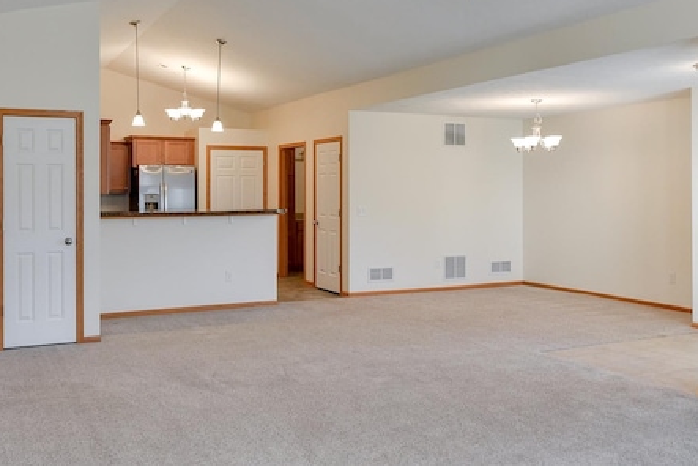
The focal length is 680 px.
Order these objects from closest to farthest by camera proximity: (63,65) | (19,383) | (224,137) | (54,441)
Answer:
(54,441), (19,383), (63,65), (224,137)

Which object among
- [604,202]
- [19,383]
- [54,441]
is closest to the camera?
[54,441]

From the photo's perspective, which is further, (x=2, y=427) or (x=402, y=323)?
(x=402, y=323)

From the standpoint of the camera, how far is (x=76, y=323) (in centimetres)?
562

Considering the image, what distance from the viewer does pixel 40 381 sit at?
14.7ft

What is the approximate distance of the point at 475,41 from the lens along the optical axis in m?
5.94

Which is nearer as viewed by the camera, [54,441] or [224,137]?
[54,441]

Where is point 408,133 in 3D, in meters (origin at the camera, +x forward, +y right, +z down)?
(8.47, 0.75, -1.26)

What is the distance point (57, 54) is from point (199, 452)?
3694 millimetres

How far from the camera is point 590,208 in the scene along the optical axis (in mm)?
8389

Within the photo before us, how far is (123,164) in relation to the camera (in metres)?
9.90

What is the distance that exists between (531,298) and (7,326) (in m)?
5.64

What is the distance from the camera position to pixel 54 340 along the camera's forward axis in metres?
5.54

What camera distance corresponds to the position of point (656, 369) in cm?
498

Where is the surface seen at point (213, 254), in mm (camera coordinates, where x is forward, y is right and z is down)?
(7220, -1451, 225)

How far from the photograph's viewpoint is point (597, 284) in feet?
27.3

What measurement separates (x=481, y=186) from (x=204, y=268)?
12.8ft

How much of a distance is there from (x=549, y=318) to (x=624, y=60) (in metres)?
2.76

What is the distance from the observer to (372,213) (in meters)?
8.29

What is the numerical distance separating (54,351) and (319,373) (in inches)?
86.3

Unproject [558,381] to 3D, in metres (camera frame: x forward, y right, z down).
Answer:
(4.60, 1.38, 0.98)

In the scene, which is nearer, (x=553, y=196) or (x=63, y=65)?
(x=63, y=65)

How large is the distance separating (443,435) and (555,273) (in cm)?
580
